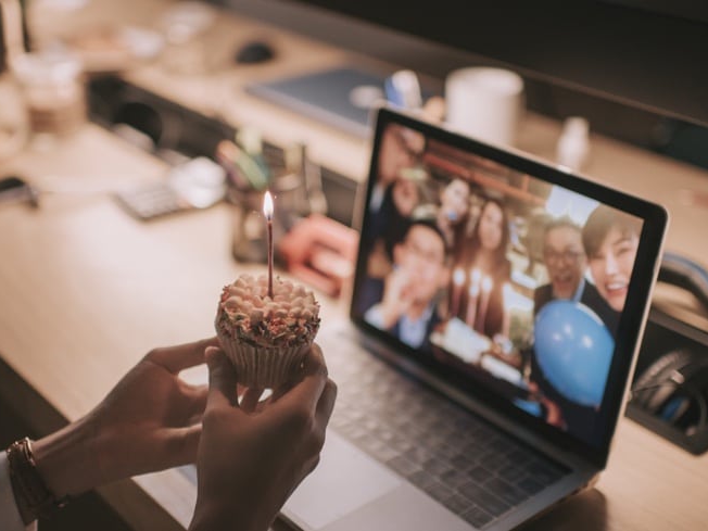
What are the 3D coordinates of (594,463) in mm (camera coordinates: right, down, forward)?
(257, 211, 999)

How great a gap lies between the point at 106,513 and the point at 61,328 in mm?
281

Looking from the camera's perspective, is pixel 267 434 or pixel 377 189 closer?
pixel 267 434

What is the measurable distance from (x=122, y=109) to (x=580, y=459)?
1399 millimetres

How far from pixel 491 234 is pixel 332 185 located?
67 cm

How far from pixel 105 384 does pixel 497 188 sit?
527mm

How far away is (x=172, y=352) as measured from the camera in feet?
3.14

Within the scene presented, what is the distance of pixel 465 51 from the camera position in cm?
119

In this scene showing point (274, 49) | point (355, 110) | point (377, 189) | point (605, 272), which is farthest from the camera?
point (274, 49)

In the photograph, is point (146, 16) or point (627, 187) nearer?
point (627, 187)

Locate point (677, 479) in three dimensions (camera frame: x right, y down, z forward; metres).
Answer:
(0.35, 0.23, 1.01)

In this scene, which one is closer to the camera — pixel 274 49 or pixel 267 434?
pixel 267 434

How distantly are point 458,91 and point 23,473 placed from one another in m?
1.05

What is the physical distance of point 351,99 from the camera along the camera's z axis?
198 cm

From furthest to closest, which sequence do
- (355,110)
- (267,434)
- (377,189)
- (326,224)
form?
(355,110), (326,224), (377,189), (267,434)

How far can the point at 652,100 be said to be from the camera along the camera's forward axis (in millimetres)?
1002

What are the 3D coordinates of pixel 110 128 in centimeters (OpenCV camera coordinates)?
(-52, -29, 198)

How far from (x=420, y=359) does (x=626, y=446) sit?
0.26m

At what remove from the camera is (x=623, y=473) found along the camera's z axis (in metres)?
1.02

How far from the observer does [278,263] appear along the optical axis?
1.45 m

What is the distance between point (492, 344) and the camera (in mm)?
1079

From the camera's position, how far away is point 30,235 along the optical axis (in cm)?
151

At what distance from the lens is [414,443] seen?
3.42 feet
